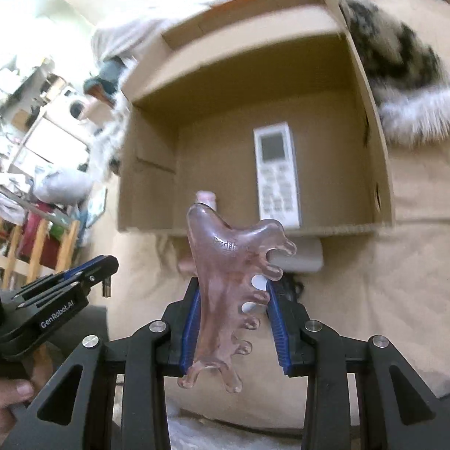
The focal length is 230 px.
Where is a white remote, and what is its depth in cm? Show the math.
Location: (277, 174)
Endpoints: (256, 178), (297, 175)
Span in pixels = √((297 − 256)² + (178 − 175)²) = 41 px
Actual span ≈ 4.8 cm
Distance from the camera = focal length × actual span / span in pixels = 230 × 4.8 / 41 = 26.9 cm
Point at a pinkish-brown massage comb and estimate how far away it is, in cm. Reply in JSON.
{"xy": [227, 284], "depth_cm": 11.4}
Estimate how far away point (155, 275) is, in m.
0.320
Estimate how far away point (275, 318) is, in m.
0.090
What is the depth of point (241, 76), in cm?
22.8
